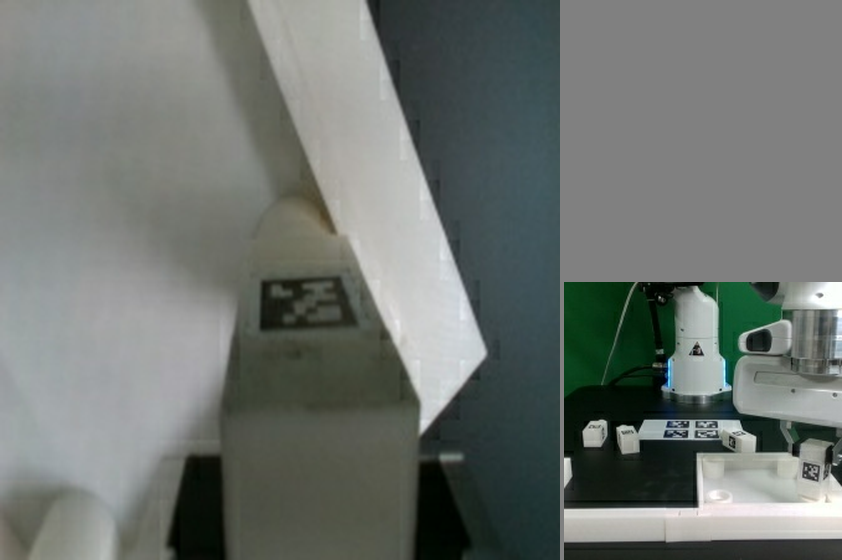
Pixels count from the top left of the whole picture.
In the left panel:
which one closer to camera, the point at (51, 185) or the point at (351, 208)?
The point at (351, 208).
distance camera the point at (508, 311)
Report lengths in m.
0.159 m.
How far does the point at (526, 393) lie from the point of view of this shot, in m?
0.166 m.
